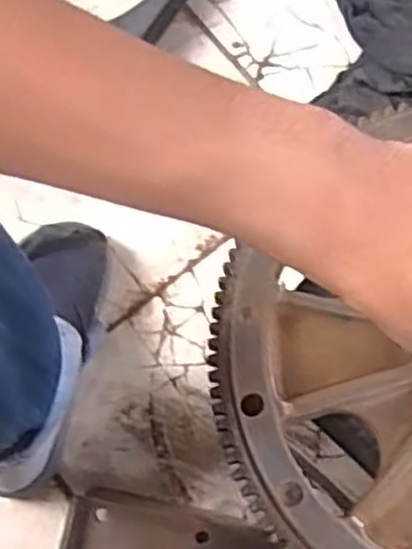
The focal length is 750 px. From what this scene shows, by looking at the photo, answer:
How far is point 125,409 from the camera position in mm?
711

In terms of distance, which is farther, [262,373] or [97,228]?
[97,228]

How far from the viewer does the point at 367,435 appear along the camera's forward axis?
410 millimetres

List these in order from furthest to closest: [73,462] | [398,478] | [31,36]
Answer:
[73,462]
[398,478]
[31,36]

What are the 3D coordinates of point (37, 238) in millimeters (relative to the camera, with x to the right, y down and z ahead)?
(-154, -33, 716)

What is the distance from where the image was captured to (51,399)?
1.820 ft

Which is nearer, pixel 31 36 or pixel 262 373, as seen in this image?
pixel 31 36

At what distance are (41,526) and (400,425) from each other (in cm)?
41.5

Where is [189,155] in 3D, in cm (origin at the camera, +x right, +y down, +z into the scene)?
(-0.4, -3.2, 20.9)

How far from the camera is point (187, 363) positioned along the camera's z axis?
72.3cm

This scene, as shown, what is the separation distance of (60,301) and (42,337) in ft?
0.59

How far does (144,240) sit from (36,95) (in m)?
0.55

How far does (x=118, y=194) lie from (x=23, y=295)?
278mm

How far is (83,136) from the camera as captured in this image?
212 millimetres

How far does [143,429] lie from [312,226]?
52.3 cm

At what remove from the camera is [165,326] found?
2.409 feet

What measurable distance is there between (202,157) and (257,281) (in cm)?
20.9

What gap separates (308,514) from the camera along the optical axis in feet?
1.20

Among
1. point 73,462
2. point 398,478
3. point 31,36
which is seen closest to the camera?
point 31,36

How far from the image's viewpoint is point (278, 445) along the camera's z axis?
38.0 cm

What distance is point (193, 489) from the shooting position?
2.255 ft

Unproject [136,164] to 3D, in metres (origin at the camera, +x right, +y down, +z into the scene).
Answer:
(-0.019, -0.030, 0.213)
